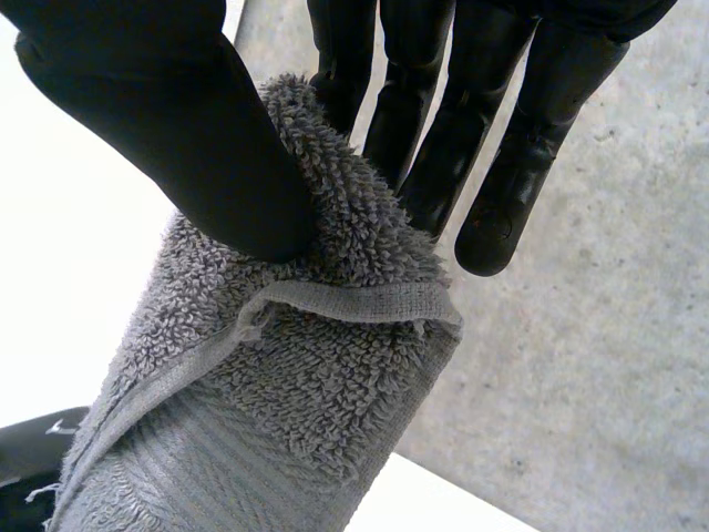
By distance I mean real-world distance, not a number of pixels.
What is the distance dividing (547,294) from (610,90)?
0.303 meters

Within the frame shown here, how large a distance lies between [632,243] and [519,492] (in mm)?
396

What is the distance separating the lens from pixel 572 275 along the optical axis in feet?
2.049

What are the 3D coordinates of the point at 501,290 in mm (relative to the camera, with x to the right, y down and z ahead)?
(231, 44, 670)

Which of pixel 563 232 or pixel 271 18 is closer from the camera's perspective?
pixel 563 232

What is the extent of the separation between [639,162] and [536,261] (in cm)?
18.8

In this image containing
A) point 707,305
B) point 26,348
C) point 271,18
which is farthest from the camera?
point 271,18

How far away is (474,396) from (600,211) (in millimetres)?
331

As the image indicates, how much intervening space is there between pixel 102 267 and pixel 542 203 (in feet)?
2.606

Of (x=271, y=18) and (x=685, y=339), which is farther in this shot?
(x=271, y=18)

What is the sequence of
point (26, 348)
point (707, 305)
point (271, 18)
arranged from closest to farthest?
point (707, 305) → point (26, 348) → point (271, 18)

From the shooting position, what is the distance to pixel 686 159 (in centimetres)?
56.8

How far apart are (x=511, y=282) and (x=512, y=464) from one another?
0.274 meters

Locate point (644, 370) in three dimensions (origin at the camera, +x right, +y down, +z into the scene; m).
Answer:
(0.393, 0.145, 0.579)

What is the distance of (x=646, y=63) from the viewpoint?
1.950ft

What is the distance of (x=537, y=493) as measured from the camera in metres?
0.631

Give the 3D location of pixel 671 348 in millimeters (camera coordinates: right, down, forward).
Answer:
(421, 113, 566)

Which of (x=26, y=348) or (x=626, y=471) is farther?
(x=26, y=348)

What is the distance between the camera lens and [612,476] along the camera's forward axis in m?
0.590

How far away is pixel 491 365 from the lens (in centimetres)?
67.1

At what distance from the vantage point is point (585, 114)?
625mm

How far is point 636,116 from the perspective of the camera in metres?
0.597

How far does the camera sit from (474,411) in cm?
67.9
